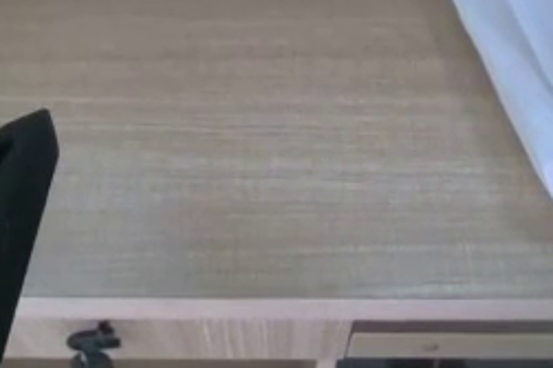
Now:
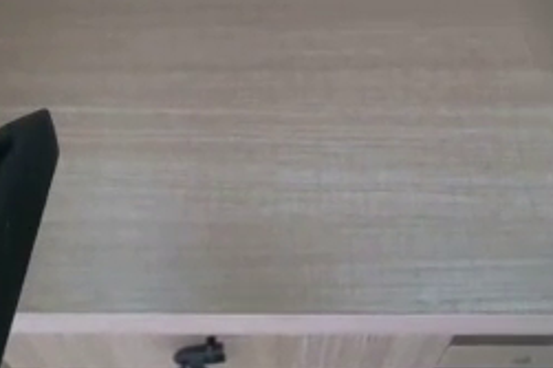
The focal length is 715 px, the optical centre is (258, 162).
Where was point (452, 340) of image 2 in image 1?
[353, 326]
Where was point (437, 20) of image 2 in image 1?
[344, 11]
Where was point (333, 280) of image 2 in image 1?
[217, 265]
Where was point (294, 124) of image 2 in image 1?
[192, 112]
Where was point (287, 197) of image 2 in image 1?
[179, 183]
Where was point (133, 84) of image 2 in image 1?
[36, 74]
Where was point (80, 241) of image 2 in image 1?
out of view
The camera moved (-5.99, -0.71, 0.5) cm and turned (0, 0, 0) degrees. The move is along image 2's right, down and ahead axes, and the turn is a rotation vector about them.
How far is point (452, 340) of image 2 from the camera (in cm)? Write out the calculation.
In image 1: (353, 326)
Lens distortion: small
Without the rotation = (353, 326) rotated by (0, 0, 0) degrees = (353, 326)
Disparity in x = 353 - 452 = -99 px
Pixels from centre = 353 - 258 = 95 px
Depth = (focal length * move right - pixels from centre * move ahead) / disparity = (715 * (-5.99) - 95 * 0.5) / (-99) = (-4282.85 - 47.5) / (-99) = -4330.35 / (-99) = 43.7 cm
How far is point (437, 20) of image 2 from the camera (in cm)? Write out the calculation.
In image 1: (344, 11)
Lens distortion: small
Without the rotation = (344, 11) rotated by (0, 0, 0) degrees = (344, 11)
Disparity in x = 344 - 437 = -93 px
Pixels from centre = 344 - 258 = 86 px
Depth = (focal length * move right - pixels from centre * move ahead) / disparity = (715 * (-5.99) - 86 * 0.5) / (-93) = (-4282.85 - 43) / (-93) = -4325.85 / (-93) = 46.5 cm
